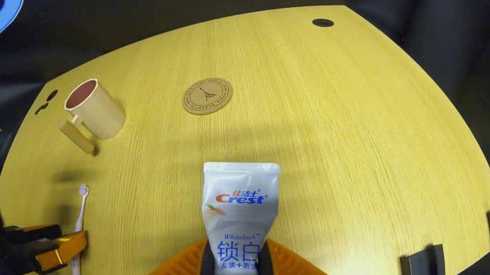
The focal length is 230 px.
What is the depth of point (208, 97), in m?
0.392
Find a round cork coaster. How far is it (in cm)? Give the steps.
Position in the image: (206, 96)
Edges: (182, 102), (231, 90)
Apparent span = √((231 - 182)² + (102 - 90)²) = 50 px
Real span ≈ 9.1 cm
Distance from the camera = focal length × real span / apparent span = 230 × 9.1 / 50 = 41.9 cm
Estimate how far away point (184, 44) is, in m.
0.535
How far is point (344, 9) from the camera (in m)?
0.511
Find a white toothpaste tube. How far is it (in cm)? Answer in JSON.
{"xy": [241, 183], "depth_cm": 13.2}
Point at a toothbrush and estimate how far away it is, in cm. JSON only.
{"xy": [83, 186], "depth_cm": 32.4}
